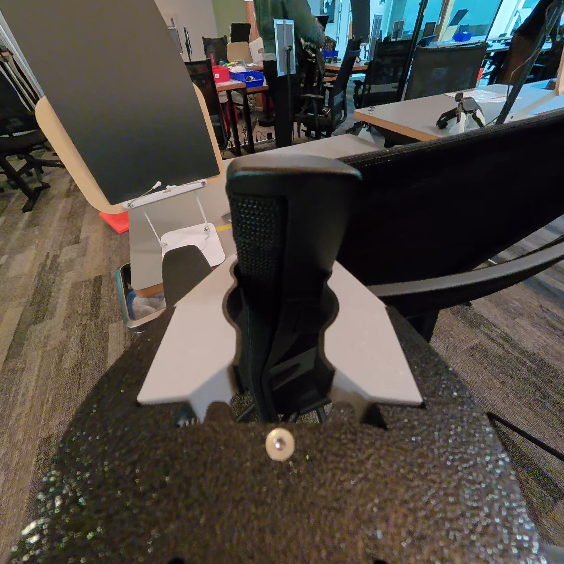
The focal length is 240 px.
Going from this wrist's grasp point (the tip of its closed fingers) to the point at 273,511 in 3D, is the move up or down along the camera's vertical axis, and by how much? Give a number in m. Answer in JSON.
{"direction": "down", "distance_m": 0.054}

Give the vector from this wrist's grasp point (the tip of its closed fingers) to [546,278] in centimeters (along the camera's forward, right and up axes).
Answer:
(130.2, 162.4, 0.6)

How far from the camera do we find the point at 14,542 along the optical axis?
2.568 feet

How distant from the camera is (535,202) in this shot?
0.710ft

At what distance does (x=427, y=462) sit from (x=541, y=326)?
1.78 meters

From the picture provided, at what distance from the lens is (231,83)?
2408 mm

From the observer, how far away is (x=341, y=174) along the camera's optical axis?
0.259ft

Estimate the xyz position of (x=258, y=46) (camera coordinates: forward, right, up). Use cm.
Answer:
(272.0, -27.5, 270.3)

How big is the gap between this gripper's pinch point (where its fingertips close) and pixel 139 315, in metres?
1.00

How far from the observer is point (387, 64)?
2.75m

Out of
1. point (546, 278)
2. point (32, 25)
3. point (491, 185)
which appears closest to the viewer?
point (491, 185)

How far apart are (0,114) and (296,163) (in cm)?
426.3

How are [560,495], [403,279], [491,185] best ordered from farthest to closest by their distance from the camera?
[560,495]
[403,279]
[491,185]

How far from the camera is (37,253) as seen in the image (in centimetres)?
187.3

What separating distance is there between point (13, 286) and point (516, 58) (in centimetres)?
614.2

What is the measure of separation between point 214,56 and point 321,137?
334.2 centimetres

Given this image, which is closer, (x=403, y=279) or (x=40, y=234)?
(x=403, y=279)

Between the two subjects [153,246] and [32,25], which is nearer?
[32,25]

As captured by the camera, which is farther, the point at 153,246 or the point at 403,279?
the point at 153,246

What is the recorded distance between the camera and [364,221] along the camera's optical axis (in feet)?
0.48

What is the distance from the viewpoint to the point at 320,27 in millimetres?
1888

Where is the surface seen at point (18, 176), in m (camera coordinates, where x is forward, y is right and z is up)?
(2.346, -2.611, 1.044)

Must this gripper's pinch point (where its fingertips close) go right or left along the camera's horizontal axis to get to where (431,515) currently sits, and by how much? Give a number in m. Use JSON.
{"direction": "right", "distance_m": 0.026}

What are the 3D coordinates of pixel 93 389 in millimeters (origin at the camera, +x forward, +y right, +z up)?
(65, -52, -30)

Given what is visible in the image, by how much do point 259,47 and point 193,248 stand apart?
3.40m

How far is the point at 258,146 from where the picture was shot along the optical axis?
3.37m

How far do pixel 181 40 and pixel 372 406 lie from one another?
5.78m
